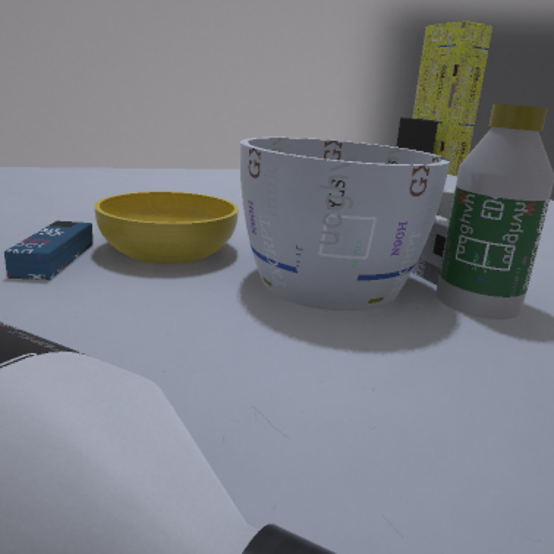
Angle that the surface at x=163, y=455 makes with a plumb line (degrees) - 58 degrees
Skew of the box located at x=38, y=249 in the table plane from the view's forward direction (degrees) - 2 degrees
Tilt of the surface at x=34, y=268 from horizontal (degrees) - 90 degrees
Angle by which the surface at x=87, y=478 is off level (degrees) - 32 degrees
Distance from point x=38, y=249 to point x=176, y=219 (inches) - 5 in
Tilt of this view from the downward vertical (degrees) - 69 degrees
